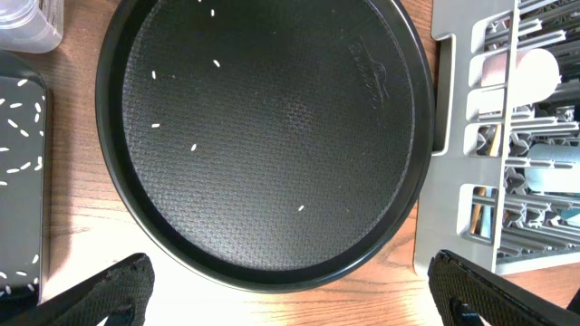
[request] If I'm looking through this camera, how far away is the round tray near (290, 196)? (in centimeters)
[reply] Approximately 31.2 centimeters
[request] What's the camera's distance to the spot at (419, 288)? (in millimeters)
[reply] Approximately 407 millimeters
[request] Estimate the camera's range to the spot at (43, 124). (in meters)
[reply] Approximately 0.222 meters
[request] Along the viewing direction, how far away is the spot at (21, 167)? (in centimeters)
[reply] Approximately 21.8 centimeters
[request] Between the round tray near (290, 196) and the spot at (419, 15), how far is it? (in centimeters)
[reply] Approximately 29.2 centimeters
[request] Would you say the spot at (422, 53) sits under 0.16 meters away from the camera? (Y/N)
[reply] N
